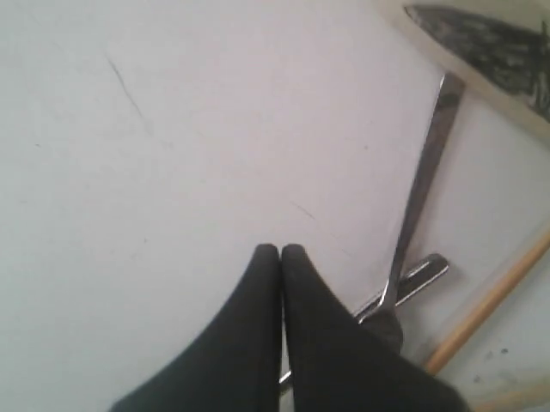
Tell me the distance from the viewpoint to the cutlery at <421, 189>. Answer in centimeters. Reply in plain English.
The estimated depth of the cutlery at <421, 189> from the camera is 19.7 cm.
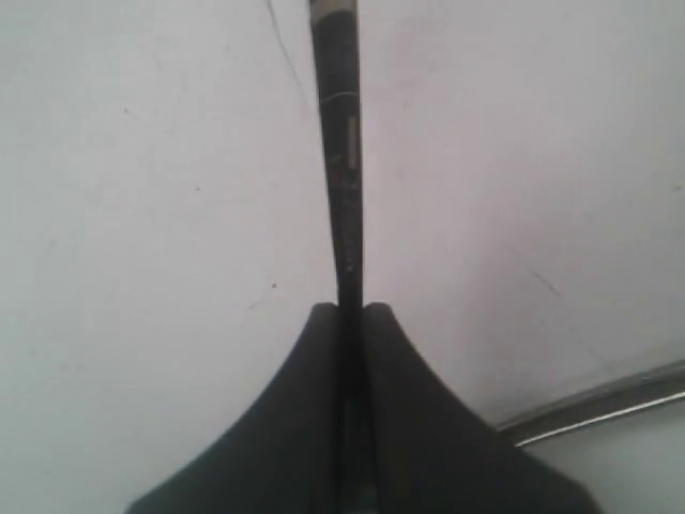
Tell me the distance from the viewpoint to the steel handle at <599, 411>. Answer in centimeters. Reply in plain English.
The estimated depth of the steel handle at <599, 411> from the camera is 15.2 cm.
